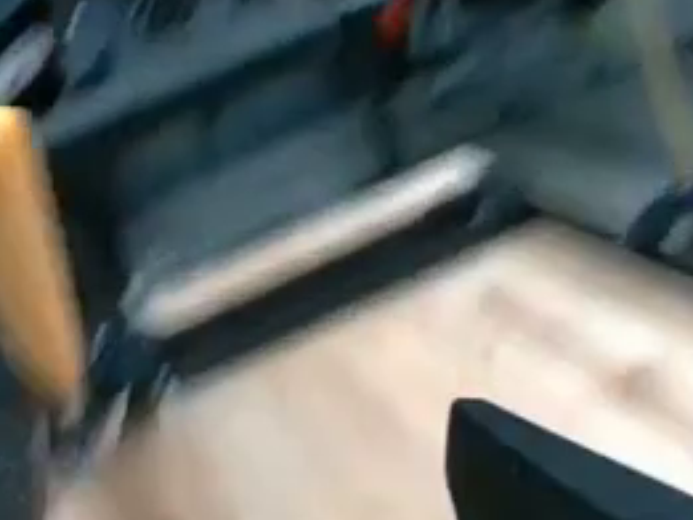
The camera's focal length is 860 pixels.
more distant: the point at (99, 322) or the point at (476, 118): the point at (476, 118)
more distant: the point at (524, 269) or the point at (298, 9): the point at (298, 9)
more distant: the point at (444, 144) or the point at (240, 17): the point at (444, 144)
